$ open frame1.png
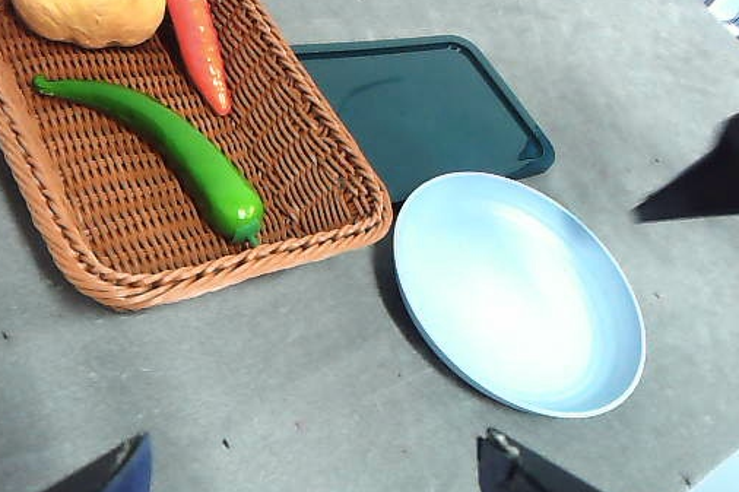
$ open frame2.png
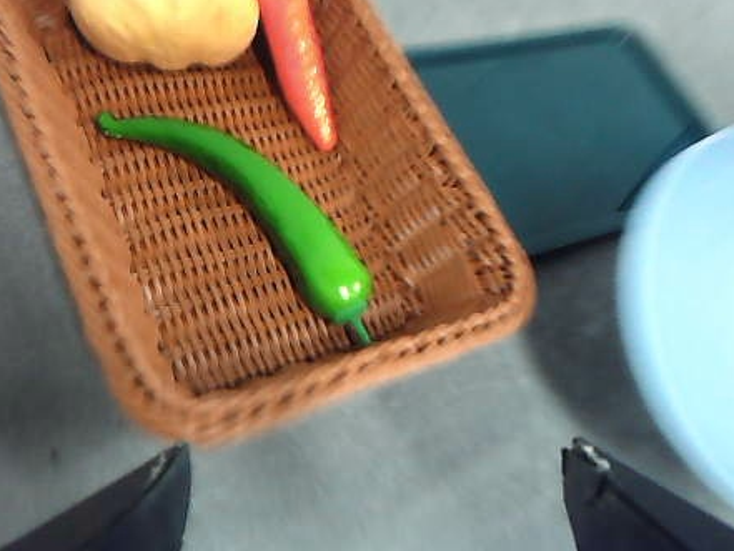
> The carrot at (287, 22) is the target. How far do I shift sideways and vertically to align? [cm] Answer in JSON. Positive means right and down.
{"right_cm": -5, "down_cm": -8}
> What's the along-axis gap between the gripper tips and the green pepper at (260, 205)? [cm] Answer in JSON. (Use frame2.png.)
{"value_cm": 24}
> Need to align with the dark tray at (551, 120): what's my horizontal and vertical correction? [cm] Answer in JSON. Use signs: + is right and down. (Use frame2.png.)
{"right_cm": 11, "down_cm": -2}
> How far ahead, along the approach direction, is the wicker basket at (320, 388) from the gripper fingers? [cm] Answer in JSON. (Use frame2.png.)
{"value_cm": 15}
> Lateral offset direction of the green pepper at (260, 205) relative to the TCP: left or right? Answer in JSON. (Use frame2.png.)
{"value": "left"}
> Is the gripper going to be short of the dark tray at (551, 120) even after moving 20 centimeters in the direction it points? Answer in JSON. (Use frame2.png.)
{"value": true}
